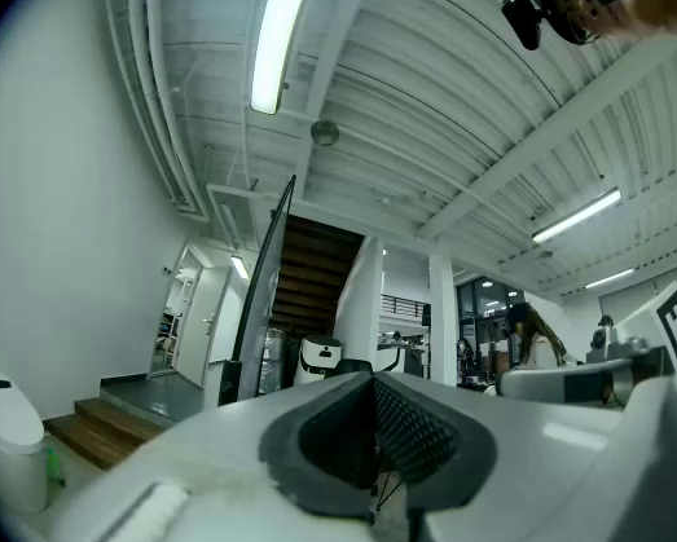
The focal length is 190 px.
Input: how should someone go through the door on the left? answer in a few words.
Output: step up carefully, then walk through
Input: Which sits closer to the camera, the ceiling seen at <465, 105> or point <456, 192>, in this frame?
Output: the ceiling seen at <465, 105>
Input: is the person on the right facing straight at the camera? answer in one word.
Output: no
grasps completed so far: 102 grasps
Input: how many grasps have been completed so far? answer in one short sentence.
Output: 102 grasps have been completed so far.
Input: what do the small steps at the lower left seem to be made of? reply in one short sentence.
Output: they look like they're made of brown wood.
